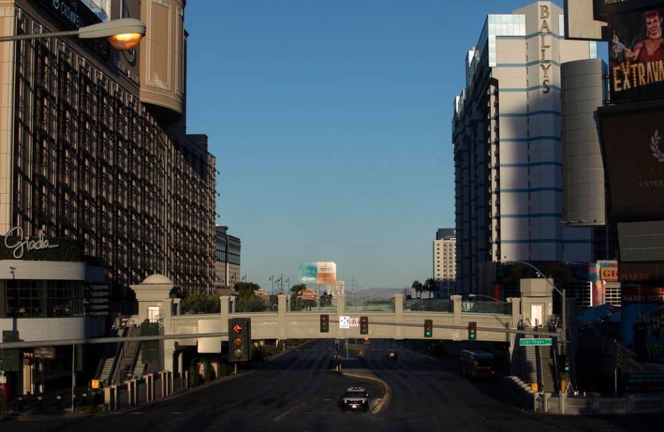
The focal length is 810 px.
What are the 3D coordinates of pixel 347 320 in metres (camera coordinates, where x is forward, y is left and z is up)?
(67.88, -1.31, -8.75)

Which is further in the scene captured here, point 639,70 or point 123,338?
point 639,70

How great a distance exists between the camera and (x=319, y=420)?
5041 centimetres

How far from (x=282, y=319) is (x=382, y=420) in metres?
20.8

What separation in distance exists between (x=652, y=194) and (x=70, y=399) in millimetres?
52097

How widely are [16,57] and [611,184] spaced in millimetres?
53383

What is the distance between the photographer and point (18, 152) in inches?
2763

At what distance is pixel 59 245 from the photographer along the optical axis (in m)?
63.5

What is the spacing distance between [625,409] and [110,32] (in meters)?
48.9

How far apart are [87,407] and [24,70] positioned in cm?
3213

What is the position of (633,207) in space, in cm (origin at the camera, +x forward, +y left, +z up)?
(7294, -2710, 73)

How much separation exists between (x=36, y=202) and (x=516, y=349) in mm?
45290

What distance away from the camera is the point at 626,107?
71125 mm

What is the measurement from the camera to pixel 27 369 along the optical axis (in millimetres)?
66625

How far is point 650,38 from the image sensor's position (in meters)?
75.6

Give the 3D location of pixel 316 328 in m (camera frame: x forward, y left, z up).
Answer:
(69.38, 1.34, -9.64)

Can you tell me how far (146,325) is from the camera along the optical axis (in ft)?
228

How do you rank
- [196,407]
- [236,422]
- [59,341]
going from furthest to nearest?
[196,407], [236,422], [59,341]

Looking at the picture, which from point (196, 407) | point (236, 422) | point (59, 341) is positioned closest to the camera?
point (59, 341)

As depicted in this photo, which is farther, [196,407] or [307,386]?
[307,386]

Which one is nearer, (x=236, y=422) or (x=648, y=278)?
(x=236, y=422)

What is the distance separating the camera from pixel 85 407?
179 ft

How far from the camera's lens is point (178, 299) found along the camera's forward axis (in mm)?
72312
